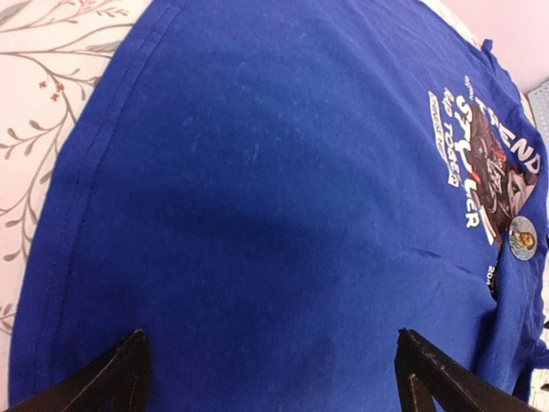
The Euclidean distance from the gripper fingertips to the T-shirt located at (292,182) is 7.4 centimeters.
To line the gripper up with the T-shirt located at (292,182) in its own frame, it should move 0.9 centimeters right and 3.7 centimeters up.
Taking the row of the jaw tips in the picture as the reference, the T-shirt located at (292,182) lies above it.
